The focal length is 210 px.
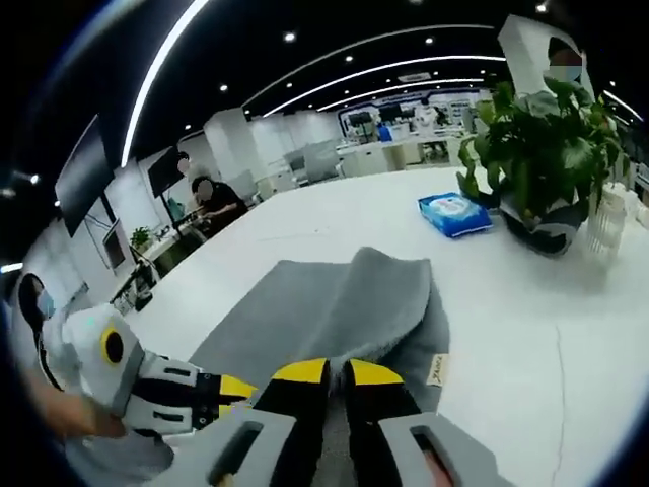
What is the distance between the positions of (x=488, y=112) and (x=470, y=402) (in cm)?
46.7

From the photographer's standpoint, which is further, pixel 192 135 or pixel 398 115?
pixel 398 115

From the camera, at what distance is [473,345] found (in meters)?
0.19

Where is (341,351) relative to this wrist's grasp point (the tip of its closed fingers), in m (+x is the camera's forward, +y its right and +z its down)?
(0.100, -0.003, 0.048)

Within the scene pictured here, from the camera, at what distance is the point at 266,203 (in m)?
1.22

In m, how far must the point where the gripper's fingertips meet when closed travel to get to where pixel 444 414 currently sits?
0.13

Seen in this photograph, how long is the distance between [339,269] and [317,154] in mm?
2364

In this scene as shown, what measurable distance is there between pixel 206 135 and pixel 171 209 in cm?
290.5

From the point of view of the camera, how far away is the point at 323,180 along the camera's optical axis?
7.767 feet

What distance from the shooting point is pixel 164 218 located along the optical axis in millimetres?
3187

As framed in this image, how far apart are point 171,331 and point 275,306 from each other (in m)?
0.29

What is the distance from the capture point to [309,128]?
576.1 centimetres

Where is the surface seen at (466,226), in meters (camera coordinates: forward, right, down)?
(0.353, 0.256, -0.065)

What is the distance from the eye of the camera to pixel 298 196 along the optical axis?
1.08m

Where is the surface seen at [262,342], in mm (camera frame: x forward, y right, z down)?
(290, -106, 122)

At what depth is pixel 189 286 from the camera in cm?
55.2

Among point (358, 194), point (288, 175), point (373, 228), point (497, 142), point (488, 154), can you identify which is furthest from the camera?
point (288, 175)

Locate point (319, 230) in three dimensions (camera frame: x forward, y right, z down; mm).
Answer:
(581, -38, -80)

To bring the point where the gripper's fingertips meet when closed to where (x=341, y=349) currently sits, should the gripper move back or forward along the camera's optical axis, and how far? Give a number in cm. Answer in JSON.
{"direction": "forward", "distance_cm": 10.3}

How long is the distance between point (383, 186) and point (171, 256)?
218.0 cm

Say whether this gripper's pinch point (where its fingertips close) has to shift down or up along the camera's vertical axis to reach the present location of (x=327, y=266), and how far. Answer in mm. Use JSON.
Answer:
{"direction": "up", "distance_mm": 44}

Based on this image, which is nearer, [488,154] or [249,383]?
[249,383]

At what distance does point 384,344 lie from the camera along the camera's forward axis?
21.1 centimetres

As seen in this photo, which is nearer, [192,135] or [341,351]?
[341,351]

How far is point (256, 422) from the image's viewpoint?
5.0 cm

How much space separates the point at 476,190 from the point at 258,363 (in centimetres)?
52.5

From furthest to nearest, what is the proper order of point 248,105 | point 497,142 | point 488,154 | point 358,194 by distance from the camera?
1. point 248,105
2. point 358,194
3. point 488,154
4. point 497,142
